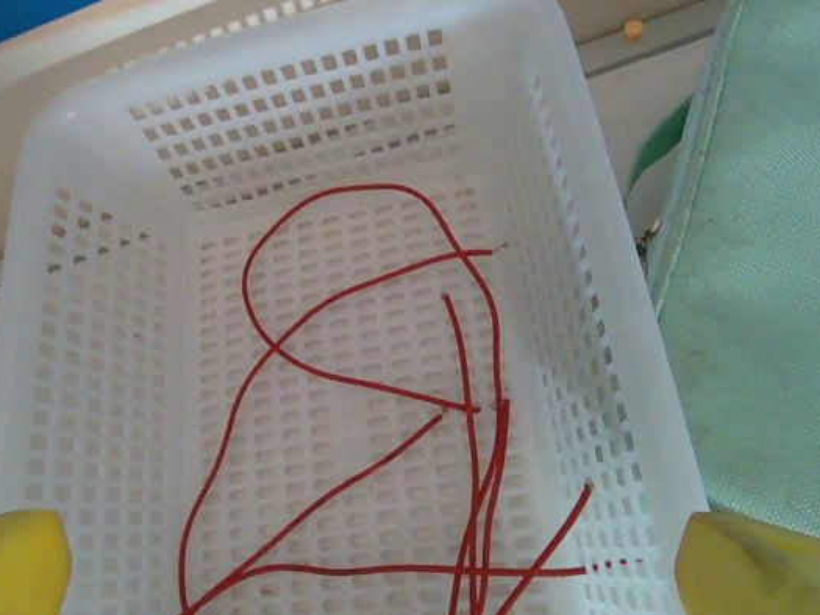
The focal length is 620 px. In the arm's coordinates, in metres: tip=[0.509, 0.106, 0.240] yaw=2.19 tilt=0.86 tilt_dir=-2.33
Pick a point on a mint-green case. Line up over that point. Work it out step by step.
Mint-green case: at (758, 258)
Going straight down, the gripper lands at: (468, 555)
Offset right in the picture ≈ 0.117 m
Offset up in the picture ≈ 0.102 m
Picture right, in the arm's axes = (cos(yaw), sin(yaw)) = (cos(2.19), sin(2.19)) = (-0.580, 0.814)
Picture up, in the arm's axes = (-sin(yaw), cos(yaw)) = (-0.814, -0.580)
Move = offset right · picture right + offset up · picture up = 0.117 · (-0.580, 0.814) + 0.102 · (-0.814, -0.580) = (-0.151, 0.036) m
Target = tip + move = (0.509, 0.106) + (-0.151, 0.036) = (0.358, 0.142) m
Distance to move = √((-0.151)² + 0.036²) = 0.155 m
Lined up before moving (within 0.02 m)? 0.155 ≥ 0.02, so no
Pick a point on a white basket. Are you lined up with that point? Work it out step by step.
White basket: at (445, 89)
Going straight down, the gripper lands at: (468, 555)
Offset right in the picture ≈ 0.005 m, ignoring height (the point only appears left of the landing spot because of the viewpoint)
Offset up in the picture ≈ 0.224 m
Picture right, in the arm's axes = (cos(yaw), sin(yaw)) = (cos(2.19), sin(2.19)) = (-0.580, 0.814)
Picture up, in the arm's axes = (-sin(yaw), cos(yaw)) = (-0.814, -0.580)
Move = offset right · picture right + offset up · picture up = 0.005 · (-0.580, 0.814) + 0.224 · (-0.814, -0.580) = (-0.185, -0.126) m
Target = tip + move = (0.509, 0.106) + (-0.185, -0.126) = (0.324, -0.020) m
Distance to move = √((-0.185)² + (-0.126)²) = 0.224 m
Lined up (within 0.02 m)? 0.224 ≥ 0.02, so no
